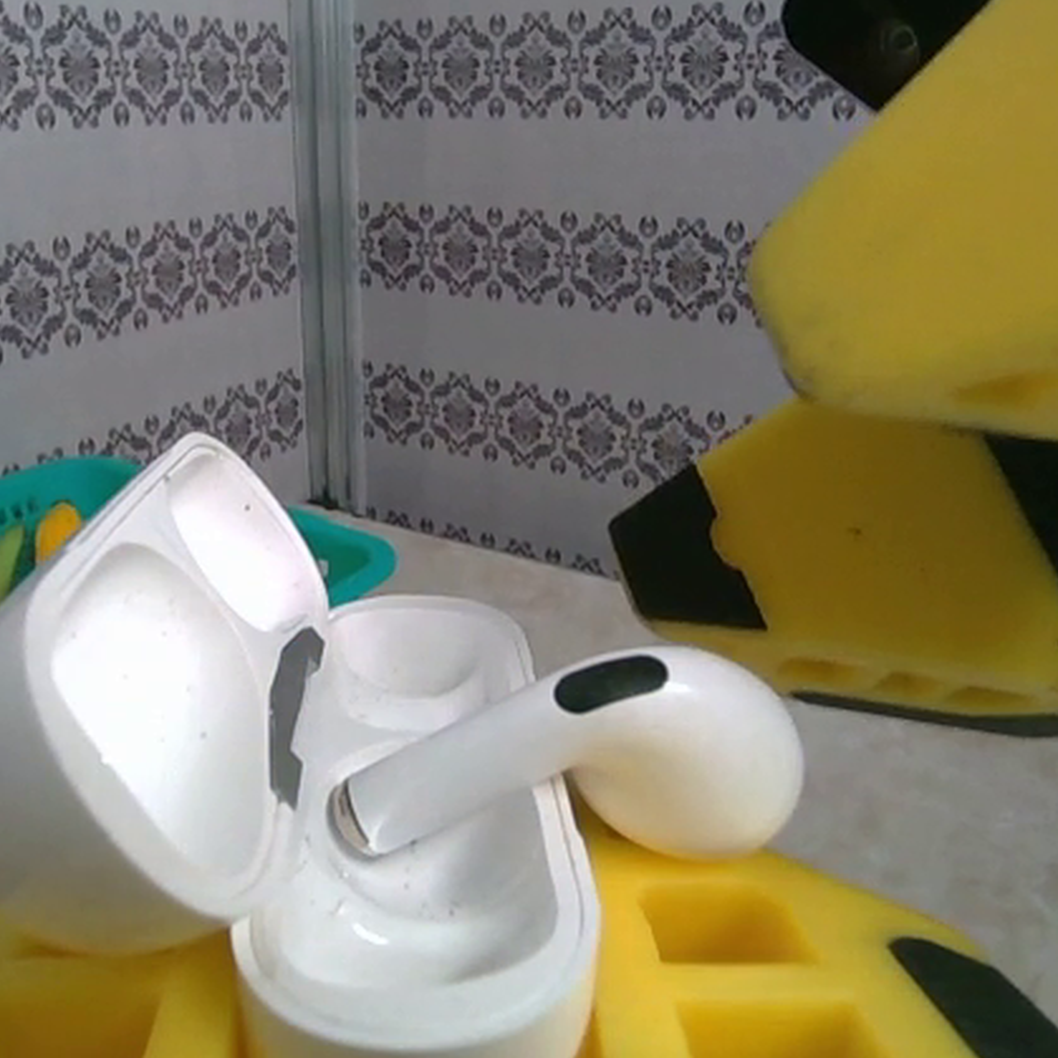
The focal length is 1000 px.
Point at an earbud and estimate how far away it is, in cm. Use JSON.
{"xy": [667, 736], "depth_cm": 6.6}
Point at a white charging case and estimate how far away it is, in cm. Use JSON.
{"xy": [152, 723], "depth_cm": 6.0}
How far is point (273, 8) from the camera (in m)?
0.742
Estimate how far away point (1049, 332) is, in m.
0.061
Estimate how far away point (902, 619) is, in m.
0.123
